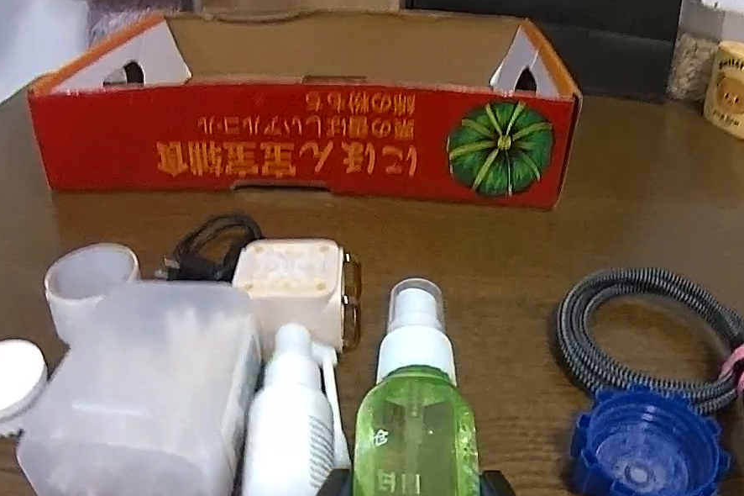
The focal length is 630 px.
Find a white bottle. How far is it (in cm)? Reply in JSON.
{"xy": [288, 446], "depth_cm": 18.5}
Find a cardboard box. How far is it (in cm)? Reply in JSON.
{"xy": [414, 105], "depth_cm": 32.4}
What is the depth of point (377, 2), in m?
0.550
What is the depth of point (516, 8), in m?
0.523
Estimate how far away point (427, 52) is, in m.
0.518
